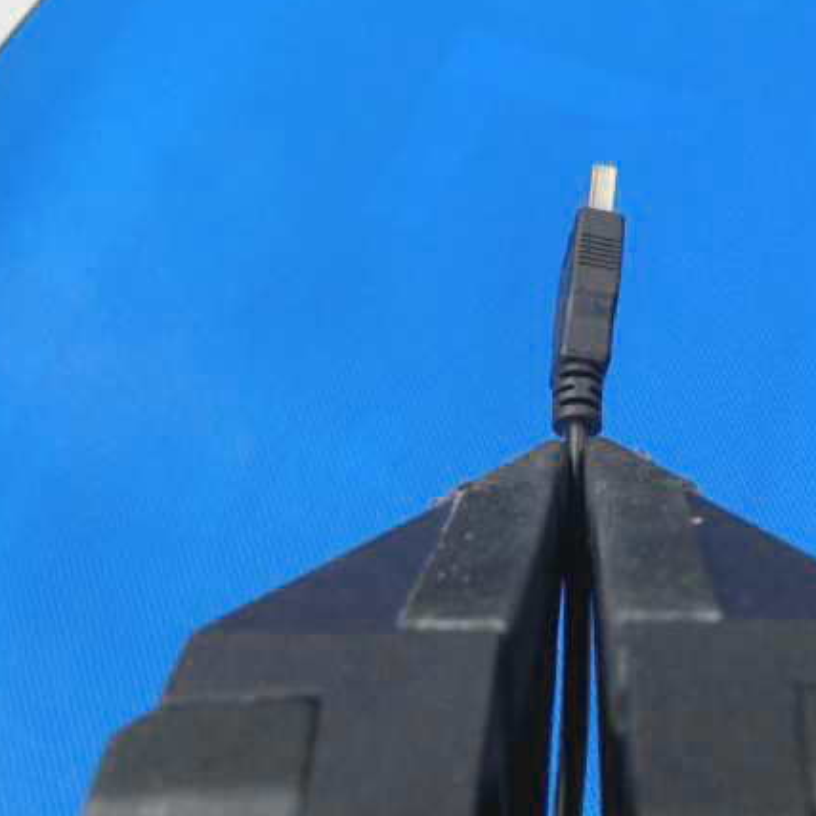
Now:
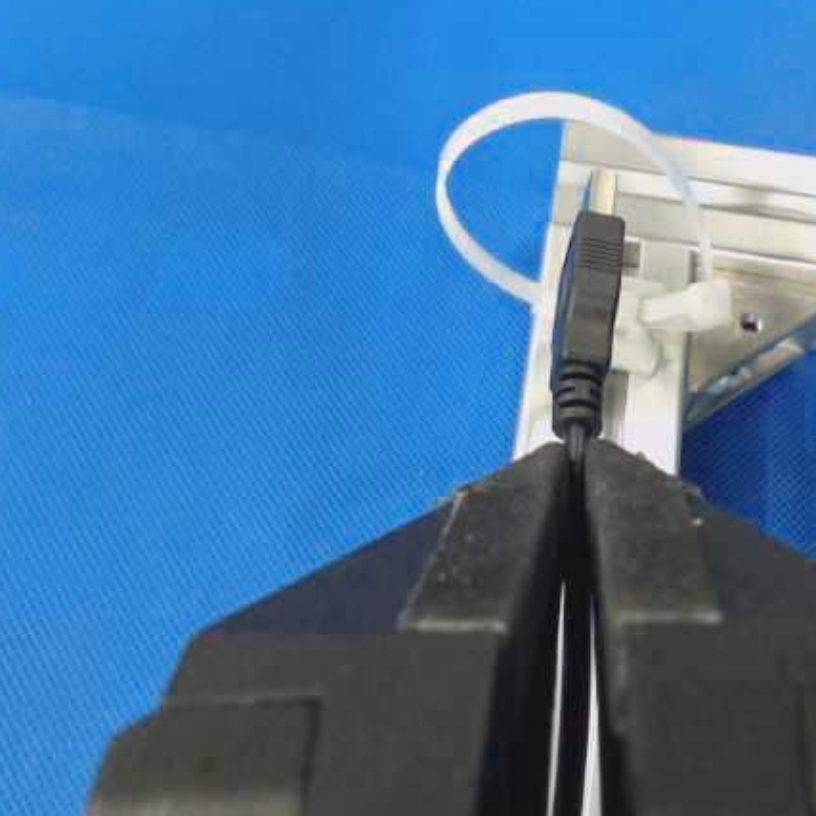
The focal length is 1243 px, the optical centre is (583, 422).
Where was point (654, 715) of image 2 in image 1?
on the gripper
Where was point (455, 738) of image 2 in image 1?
on the gripper
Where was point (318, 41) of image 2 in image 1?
out of view
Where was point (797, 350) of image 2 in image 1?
out of view
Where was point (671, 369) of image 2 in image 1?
out of view
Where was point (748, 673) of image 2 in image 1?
on the gripper
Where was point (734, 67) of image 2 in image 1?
out of view
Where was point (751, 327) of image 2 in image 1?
out of view
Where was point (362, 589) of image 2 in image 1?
on the gripper
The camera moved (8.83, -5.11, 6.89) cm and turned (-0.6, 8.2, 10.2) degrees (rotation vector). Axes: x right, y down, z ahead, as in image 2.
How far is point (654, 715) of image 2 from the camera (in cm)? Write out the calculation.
Match in image 1: it moves with the camera, so can't triangulate
Estimated depth ≈ 8.2 cm
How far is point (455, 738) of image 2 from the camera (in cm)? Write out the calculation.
Match in image 1: it moves with the camera, so can't triangulate
Estimated depth ≈ 7.9 cm
